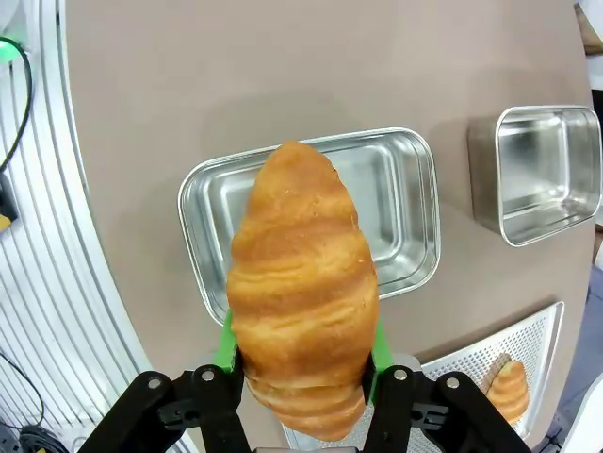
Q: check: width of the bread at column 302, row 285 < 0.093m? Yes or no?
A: yes
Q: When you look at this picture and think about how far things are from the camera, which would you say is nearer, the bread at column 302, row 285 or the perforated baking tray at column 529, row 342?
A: the bread
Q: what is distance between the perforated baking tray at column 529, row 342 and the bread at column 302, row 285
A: 0.445m
